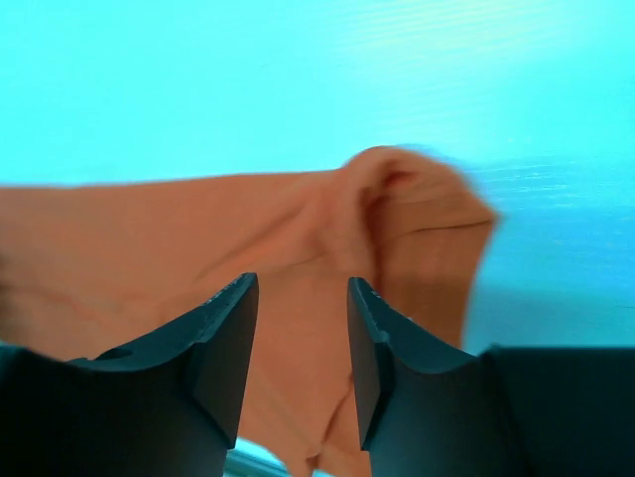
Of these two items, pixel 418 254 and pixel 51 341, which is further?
pixel 51 341

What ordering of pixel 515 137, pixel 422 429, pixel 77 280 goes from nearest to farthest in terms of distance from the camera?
pixel 422 429, pixel 515 137, pixel 77 280

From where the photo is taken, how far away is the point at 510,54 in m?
0.168

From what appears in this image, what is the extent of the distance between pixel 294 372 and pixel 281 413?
0.043 meters

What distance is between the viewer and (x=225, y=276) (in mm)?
275

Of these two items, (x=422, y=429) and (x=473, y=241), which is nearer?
(x=422, y=429)

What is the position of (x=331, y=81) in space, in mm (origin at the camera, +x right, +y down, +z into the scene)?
(8, -87, 208)

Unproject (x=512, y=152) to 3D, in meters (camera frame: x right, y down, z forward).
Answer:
(0.090, -0.042, 0.178)

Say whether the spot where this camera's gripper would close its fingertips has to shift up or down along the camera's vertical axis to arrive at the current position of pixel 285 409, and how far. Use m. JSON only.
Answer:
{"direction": "down", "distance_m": 0.103}

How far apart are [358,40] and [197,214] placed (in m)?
0.154

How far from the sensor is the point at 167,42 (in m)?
0.249

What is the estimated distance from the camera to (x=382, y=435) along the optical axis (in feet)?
0.242

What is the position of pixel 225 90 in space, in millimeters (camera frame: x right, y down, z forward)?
(-57, -95, 239)

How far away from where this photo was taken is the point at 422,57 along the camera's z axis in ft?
0.604

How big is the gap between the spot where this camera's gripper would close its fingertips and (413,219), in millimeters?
83

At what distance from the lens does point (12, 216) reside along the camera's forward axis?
15.19 inches

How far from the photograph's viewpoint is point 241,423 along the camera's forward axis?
1.023 ft

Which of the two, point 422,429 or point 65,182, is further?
point 65,182

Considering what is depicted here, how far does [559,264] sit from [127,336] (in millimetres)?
339

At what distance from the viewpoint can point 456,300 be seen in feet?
0.674

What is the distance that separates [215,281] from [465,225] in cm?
17.5

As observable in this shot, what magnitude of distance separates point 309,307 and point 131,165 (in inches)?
6.90

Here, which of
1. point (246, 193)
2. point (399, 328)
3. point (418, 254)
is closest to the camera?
point (399, 328)

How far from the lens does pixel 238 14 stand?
0.222m

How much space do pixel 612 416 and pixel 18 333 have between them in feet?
1.913

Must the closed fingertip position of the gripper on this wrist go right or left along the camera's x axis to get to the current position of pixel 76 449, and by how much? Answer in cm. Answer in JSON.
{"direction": "left", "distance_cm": 2.0}

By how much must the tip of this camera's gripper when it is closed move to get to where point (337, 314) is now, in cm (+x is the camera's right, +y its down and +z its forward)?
(1.9, 2.6, 9.0)
